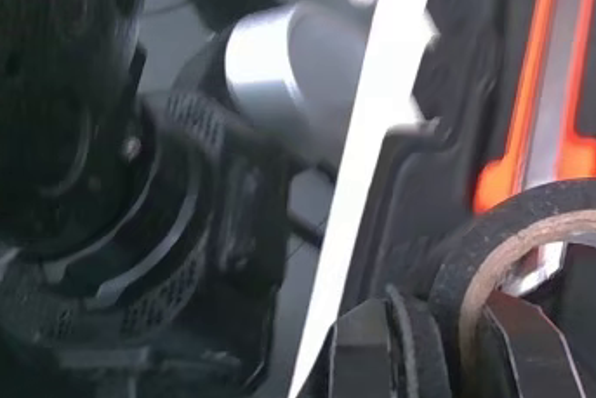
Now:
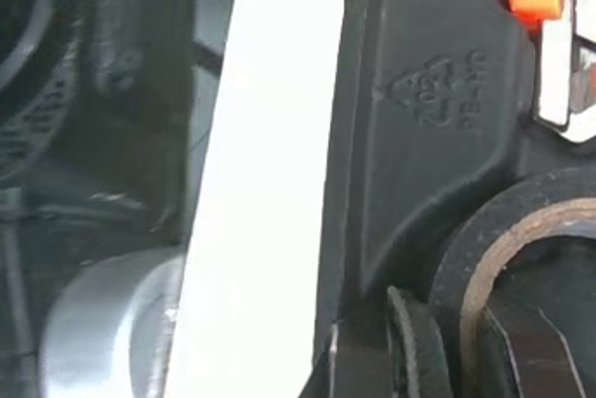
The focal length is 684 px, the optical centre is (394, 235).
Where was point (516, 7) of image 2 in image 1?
[479, 205]
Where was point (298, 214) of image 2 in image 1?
hidden
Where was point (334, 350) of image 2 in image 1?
on the gripper
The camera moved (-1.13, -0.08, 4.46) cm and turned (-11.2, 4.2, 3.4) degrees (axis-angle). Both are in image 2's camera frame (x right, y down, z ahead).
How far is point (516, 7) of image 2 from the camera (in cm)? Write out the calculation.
In image 1: (479, 205)
Lens distortion: small
Corrected for the turn = (479, 205) rotated by (11.2, -4.2, -3.4) degrees = (424, 65)
Shift in x = 424 − 516 = -92 px
Pixels from centre = 424 − 394 = 30 px
Depth = (focal length × move right − pixels from centre × move ahead) / shift = (684 × (-1.13) − 30 × 4.46) / (-92) = (-772.92 − 133.8) / (-92) = -906.72 / (-92) = 9.9 cm
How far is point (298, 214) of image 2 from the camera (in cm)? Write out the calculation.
In image 1: hidden, so can't triangulate
Depth by eye ≈ 12.6 cm
